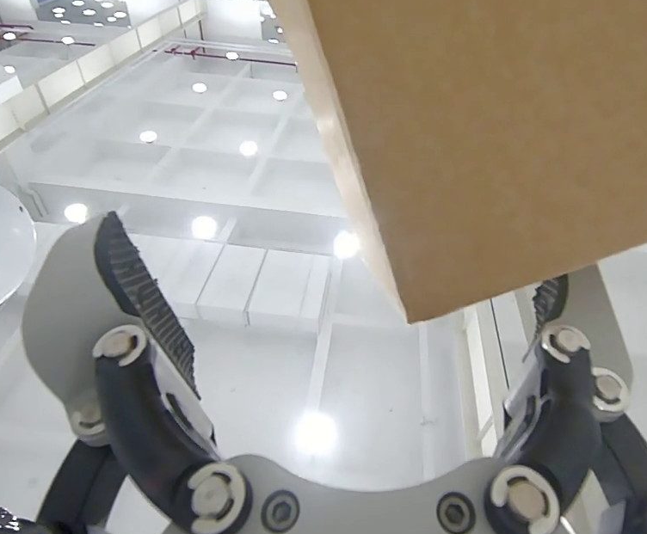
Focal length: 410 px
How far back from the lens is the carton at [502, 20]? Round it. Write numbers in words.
seven centimetres
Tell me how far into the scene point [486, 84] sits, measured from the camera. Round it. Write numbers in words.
seven centimetres
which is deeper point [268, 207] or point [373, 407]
point [268, 207]
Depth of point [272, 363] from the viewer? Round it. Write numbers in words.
four hundred sixty-nine centimetres
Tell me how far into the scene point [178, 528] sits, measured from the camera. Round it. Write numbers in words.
six centimetres
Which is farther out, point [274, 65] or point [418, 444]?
point [274, 65]
